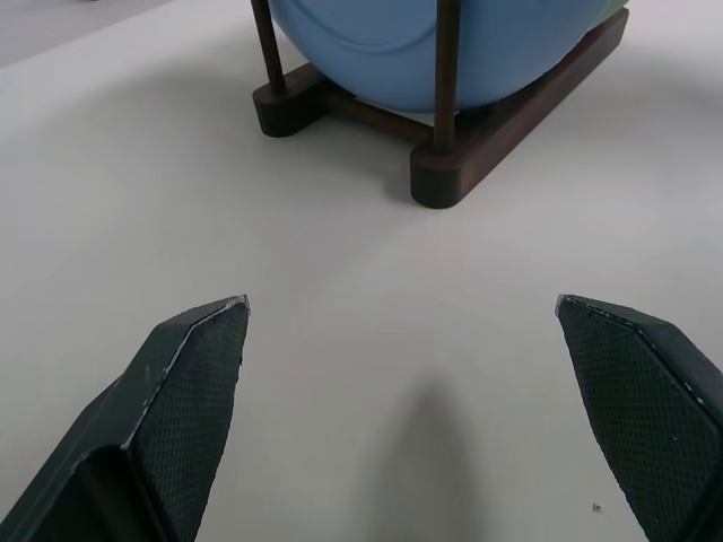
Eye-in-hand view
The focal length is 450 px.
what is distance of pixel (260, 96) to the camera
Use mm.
Approximately 245 mm.
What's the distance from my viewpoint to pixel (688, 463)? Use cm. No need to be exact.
Roughly 6 cm.
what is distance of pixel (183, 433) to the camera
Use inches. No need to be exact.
3 in, roughly.
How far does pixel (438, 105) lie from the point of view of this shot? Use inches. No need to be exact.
Looks like 7 in.
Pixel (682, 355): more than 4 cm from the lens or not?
yes
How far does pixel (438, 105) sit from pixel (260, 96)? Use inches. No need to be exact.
It's about 4 in.
